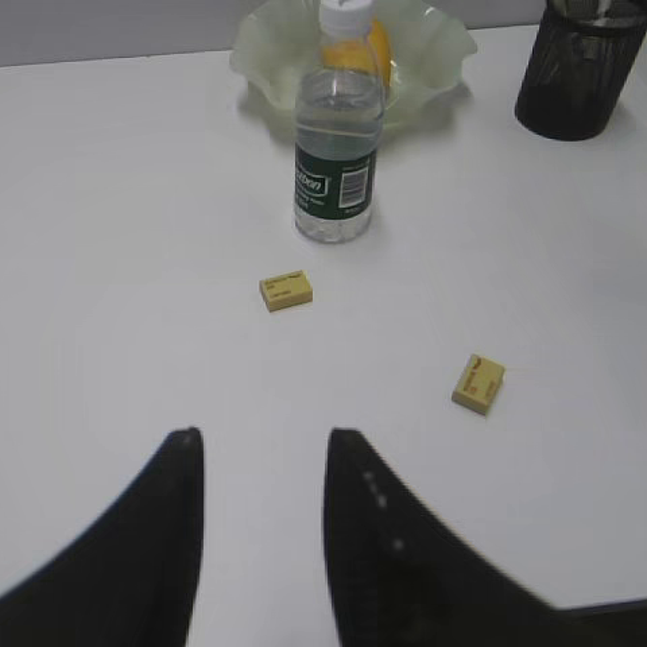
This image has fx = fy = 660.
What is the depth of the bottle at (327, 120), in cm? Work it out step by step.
Actual size ~ 5.7 cm
Edges: (295, 120), (381, 121)
Size in the image = sqrt((381 - 295)**2 + (121 - 120)**2) = 86 px
Depth = focal length * actual size / size in the image = 660 * 5.7 / 86 = 43.7 cm
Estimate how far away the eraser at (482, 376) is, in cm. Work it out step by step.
Actual size ~ 3.4 cm
Edges: (467, 408), (491, 360)
Size in the image = sqrt((491 - 467)**2 + (408 - 360)**2) = 54 px
Depth = focal length * actual size / size in the image = 660 * 3.4 / 54 = 41.6 cm
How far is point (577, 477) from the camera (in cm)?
37.0
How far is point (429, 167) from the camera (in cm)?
56.1
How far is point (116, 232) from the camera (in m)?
0.52
